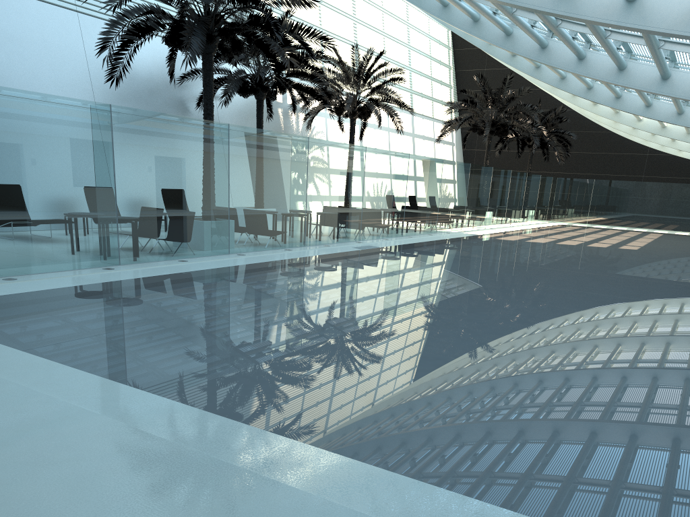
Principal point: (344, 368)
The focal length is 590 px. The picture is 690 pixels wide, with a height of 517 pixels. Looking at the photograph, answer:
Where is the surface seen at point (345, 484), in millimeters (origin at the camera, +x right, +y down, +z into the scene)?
(2, 679, 3415)

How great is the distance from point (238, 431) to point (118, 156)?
7.81m

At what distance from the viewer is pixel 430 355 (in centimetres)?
621

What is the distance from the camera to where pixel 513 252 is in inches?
684

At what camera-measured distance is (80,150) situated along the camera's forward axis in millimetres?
9382

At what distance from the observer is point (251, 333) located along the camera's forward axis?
6.64m

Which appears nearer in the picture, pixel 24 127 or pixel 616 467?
pixel 616 467

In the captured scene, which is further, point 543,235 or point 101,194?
point 543,235

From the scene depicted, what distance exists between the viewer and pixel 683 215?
1311 inches

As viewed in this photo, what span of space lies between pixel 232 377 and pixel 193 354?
808 mm

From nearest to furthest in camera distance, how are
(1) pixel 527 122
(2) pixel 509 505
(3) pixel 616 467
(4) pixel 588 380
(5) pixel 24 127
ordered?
(2) pixel 509 505 < (3) pixel 616 467 < (4) pixel 588 380 < (5) pixel 24 127 < (1) pixel 527 122

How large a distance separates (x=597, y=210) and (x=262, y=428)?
120ft

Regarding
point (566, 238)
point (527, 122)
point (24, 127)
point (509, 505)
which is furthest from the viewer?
point (527, 122)

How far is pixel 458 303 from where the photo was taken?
29.7 ft

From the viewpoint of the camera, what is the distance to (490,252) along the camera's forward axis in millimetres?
16809

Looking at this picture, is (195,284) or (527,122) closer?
(195,284)

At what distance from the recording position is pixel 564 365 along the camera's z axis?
6.13 metres

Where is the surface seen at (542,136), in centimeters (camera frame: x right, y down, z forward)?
(1116, -1304, 3317)

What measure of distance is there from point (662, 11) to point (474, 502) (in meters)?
7.93

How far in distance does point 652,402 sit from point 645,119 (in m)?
23.1

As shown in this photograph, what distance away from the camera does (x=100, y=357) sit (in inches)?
217

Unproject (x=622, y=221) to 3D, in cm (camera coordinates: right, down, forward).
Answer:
(1651, -874, 3498)

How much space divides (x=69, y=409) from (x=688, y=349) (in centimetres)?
682
